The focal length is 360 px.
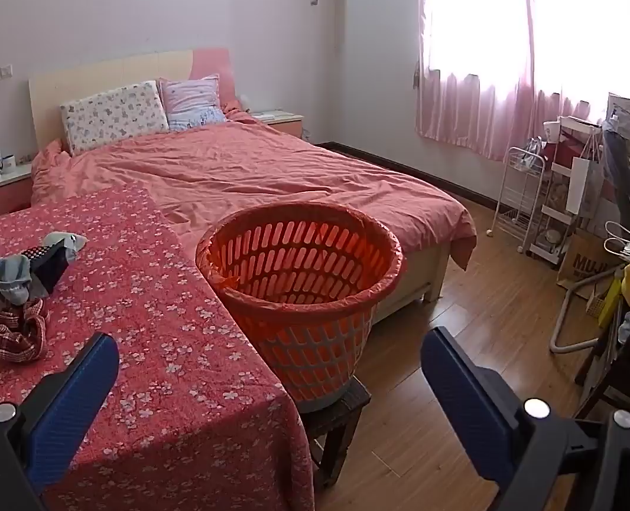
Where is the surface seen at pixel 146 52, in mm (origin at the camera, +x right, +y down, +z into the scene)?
(-1108, -1374, 1995)

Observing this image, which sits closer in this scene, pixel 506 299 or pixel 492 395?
pixel 492 395

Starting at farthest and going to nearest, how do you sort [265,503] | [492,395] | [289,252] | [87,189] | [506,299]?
[506,299], [87,189], [289,252], [265,503], [492,395]

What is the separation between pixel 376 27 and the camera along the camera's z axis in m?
2.53

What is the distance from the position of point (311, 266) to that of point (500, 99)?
203.0 cm

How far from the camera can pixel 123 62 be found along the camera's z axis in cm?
187.7

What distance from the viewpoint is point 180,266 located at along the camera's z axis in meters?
0.41

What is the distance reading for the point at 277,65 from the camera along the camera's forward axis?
8.817 feet

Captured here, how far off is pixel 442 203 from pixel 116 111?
73.96 inches

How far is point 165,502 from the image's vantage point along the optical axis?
249 millimetres

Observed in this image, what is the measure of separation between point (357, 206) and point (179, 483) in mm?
1000

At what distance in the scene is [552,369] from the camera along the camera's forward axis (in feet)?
3.69

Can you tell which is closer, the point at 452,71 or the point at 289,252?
the point at 289,252

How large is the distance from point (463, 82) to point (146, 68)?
2131 mm

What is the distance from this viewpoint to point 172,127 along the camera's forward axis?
2.06 m

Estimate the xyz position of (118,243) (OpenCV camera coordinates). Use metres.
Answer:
(-0.264, -0.014, 0.442)

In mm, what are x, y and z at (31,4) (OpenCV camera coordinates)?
(-1711, -1549, 1319)

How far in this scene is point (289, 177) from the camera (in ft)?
4.57

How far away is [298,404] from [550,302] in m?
1.49

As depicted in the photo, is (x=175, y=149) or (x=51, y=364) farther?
(x=175, y=149)

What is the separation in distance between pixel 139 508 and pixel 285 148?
5.570 feet

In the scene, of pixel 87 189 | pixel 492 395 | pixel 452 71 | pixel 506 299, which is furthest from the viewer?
pixel 452 71

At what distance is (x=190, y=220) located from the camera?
3.428ft
